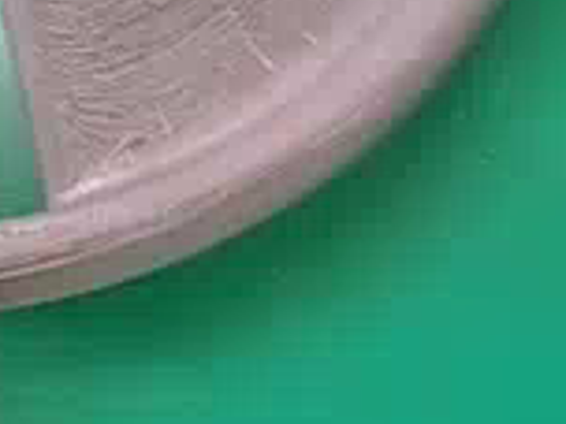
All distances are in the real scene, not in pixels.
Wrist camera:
Point (515, 336) and point (355, 392): distance? 4.6 centimeters
How far apart are point (415, 355) and point (459, 113) in real space, point to point? 6.4 centimeters
Need depth of point (355, 392) from the camera. 19.9 centimeters
Give the depth of point (456, 392) relative to the camera. 20.4 centimeters
From point (456, 392), how far is point (46, 124)? 11.9 centimeters
Compare point (415, 355) with point (46, 124): which one is closer to the camera? Point (46, 124)
How far off is point (515, 336) from whoever took this picture? 20.8 centimeters
